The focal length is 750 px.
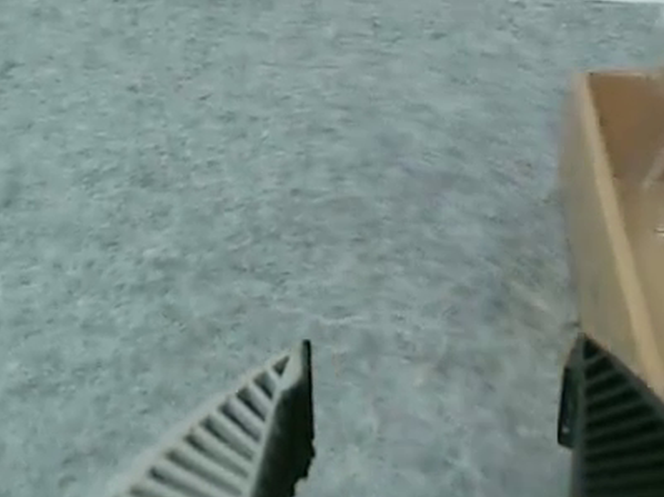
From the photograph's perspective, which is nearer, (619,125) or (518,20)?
(619,125)

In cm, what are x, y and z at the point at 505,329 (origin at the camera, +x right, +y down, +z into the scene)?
(6.8, 3.2, 29.1)

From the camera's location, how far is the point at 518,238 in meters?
0.32

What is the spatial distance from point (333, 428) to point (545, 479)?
0.07 meters

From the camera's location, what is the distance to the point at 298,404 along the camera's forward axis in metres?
0.12

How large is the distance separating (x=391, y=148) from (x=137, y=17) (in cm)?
19.7

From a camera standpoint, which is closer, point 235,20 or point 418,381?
point 418,381

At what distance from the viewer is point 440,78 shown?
0.41 metres

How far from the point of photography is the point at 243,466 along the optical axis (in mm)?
99

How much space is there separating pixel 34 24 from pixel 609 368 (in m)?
0.44

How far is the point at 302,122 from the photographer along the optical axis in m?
0.39

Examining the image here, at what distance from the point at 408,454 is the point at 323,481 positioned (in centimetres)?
3.0

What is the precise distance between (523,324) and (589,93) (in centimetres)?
9.8

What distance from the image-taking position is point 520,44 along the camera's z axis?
0.43 metres

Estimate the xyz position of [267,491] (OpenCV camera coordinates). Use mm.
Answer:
(-8, 31, 98)

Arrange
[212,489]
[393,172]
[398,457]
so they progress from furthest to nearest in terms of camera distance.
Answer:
[393,172], [398,457], [212,489]

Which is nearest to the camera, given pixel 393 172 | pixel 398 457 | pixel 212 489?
pixel 212 489

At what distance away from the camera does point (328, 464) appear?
0.26 m

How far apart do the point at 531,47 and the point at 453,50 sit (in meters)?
0.04

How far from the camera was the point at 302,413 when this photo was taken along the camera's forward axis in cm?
12.1

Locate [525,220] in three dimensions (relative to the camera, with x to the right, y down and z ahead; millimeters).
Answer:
(86, -13, 330)

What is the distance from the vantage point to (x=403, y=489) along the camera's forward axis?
25.1 cm

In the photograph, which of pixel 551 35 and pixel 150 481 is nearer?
pixel 150 481
